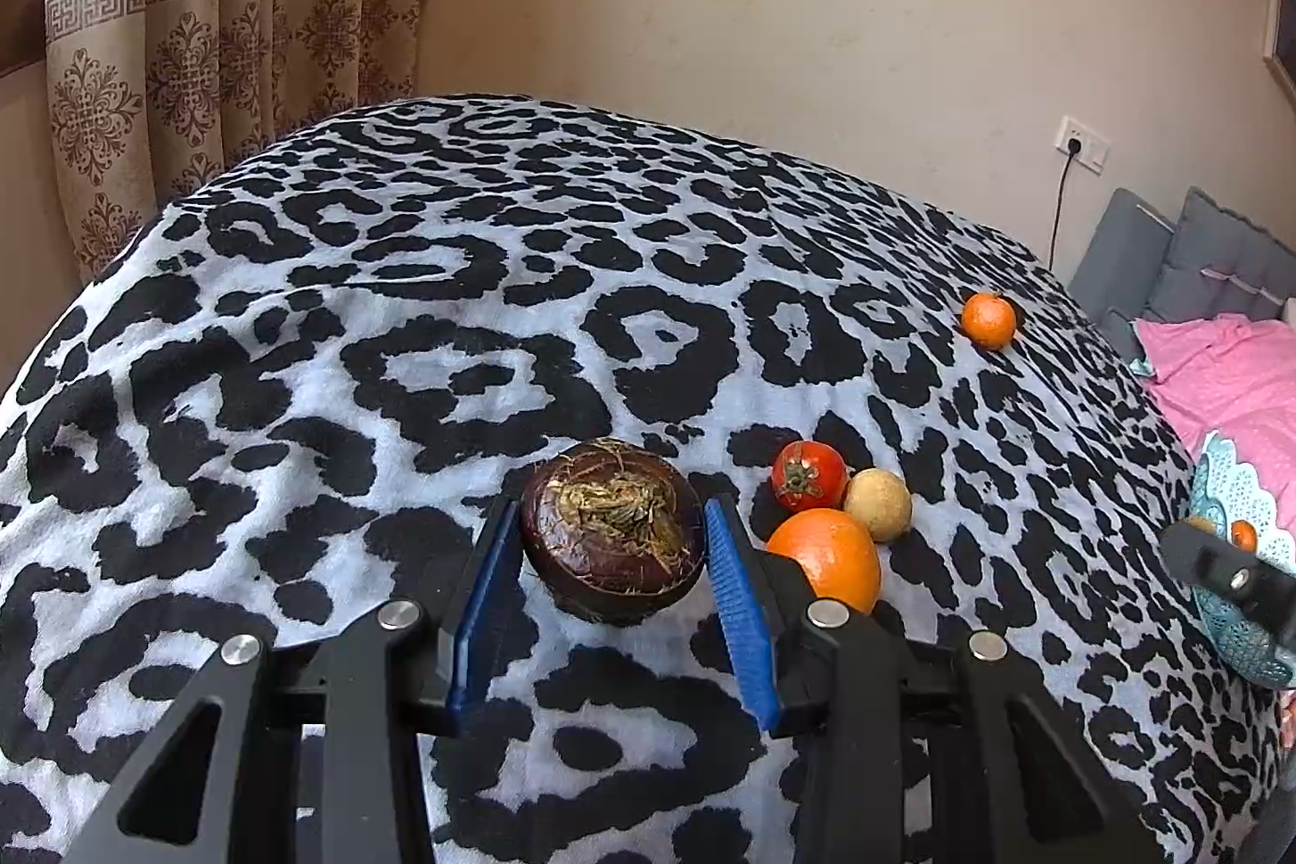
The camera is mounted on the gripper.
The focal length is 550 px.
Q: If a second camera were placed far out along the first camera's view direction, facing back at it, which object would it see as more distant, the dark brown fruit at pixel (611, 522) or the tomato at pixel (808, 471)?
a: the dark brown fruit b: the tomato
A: a
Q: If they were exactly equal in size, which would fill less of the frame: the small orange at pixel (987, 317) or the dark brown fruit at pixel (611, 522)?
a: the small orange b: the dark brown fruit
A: a
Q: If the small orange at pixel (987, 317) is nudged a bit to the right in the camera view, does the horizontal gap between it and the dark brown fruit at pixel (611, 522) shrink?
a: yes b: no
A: b
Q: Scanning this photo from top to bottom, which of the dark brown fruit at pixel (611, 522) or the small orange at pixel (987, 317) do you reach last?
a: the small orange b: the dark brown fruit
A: b
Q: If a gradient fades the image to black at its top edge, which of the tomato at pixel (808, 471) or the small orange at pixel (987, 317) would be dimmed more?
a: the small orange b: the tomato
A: a
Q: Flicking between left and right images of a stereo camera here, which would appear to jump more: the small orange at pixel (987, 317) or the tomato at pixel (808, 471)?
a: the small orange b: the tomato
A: b
